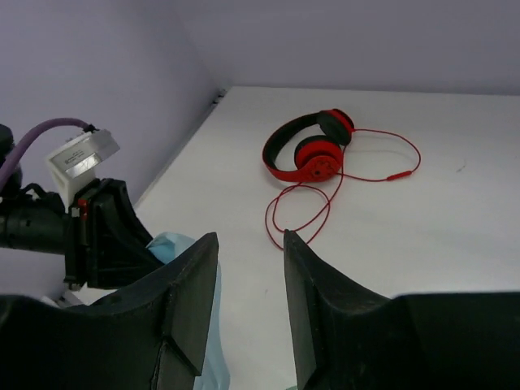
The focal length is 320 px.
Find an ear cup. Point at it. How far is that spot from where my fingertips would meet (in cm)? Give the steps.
Where the fingertips would meet: at (250, 238), depth ≈ 14.9 cm
Ear cup: at (335, 122), depth ≈ 60.8 cm
Ahead = object depth − fingertip depth = 60.8 − 14.9 = 45.9 cm
Right of the fingertips ≈ 14.5 cm
Down from the fingertips ≈ -16.1 cm
Distance = √(ahead² + right² + down²) = √(45.9² + 14.5² + (-16.1)²) = 50.8 cm
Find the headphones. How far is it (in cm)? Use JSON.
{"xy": [318, 154], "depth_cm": 57.1}
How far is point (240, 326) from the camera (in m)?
0.52
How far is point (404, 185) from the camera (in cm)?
55.2
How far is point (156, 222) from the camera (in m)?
0.74
